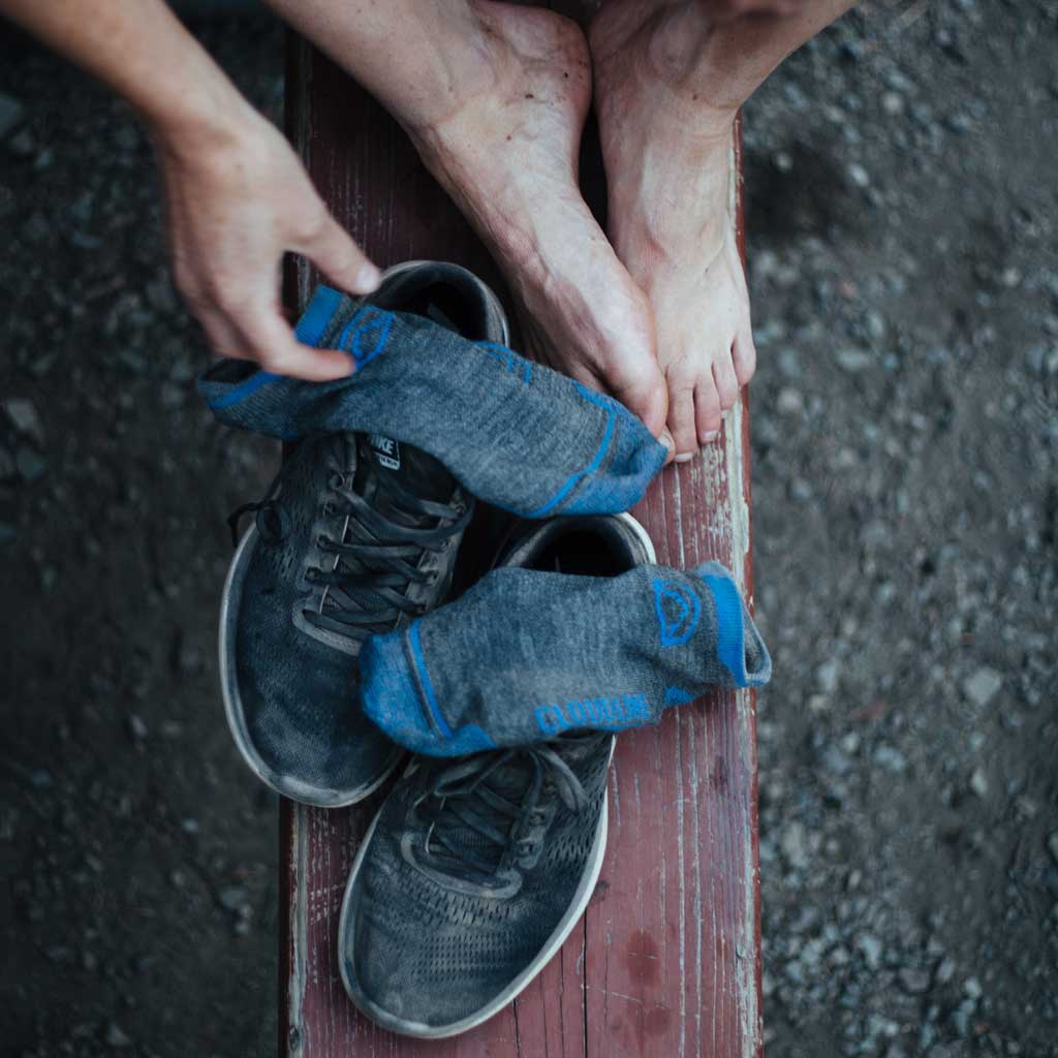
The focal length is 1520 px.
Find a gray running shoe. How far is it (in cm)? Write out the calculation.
Position in the image: (343, 576)
Opposite edges: (271, 783), (448, 267)
Size in the image = sqrt((448 - 271)**2 + (783 - 267)**2) = 546 px
Actual size ~ 28.0 cm
Distance from the camera = focal length * actual size / size in the image = 1520 * 28.0 / 546 = 77.9 cm
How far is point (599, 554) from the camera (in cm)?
80.2
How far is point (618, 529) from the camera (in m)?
0.778
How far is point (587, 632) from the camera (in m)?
0.741
